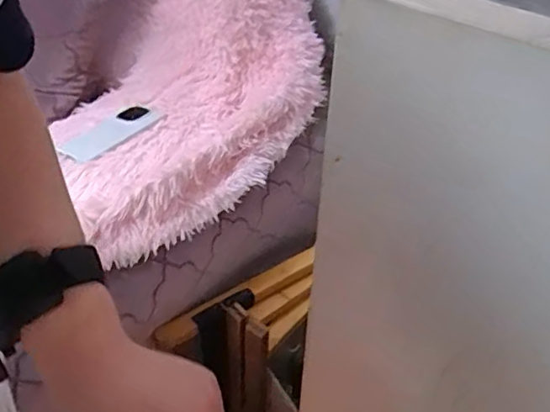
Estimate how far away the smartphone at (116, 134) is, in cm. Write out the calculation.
Edge pixels: (71, 159), (155, 110)
True span parallel to the image plane ≈ 15.7 cm
Span in pixels = √((155 - 71)² + (159 - 110)²) = 97 px
Focal length ≈ 560 px
Distance = focal length · true span / span in pixels = 560 · 15.7 / 97 = 90.6 cm
